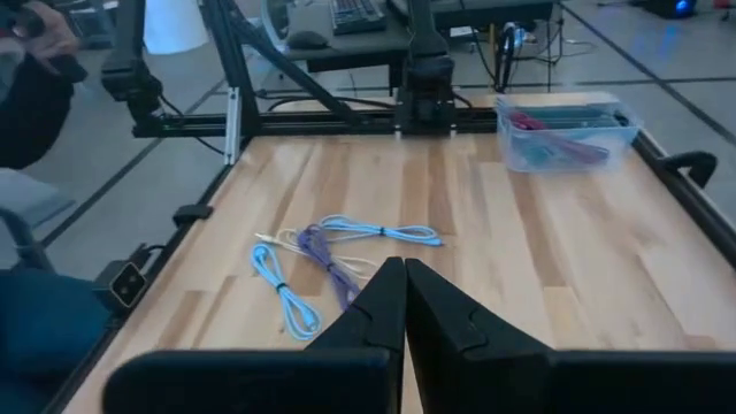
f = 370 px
Query: Can you tell how far the spot at [703, 84] is from the camera in centimeters?
Result: That's 270.7 cm.
Query: For this image, determine the depth of the spot at [319, 320]. I need it in centimeters.
Result: Around 43.0 cm.
Query: Measure how far the spot at [192, 87] and the spot at [369, 327] are from each other. I need it in centimeters.
Result: Close to 357.4 cm.
Query: With the spot at [234, 220] as zero, what's the depth of the spot at [529, 86] in centimeters?
Result: 228.6 cm more distance.
Query: Find the depth of the spot at [612, 188]. I need it in centimeters.
Result: About 57.3 cm.
Query: Based on this photo, what's the distance between the spot at [612, 188] and the spot at [529, 86] in centimeters?
Result: Close to 261.9 cm.
Query: Estimate depth: the spot at [369, 327]. I need it in centimeters.
Result: Roughly 6.5 cm.
Query: what depth is the spot at [192, 87] at
I need it in centimeters.
Result: The camera is 314.3 cm from the spot at [192, 87].
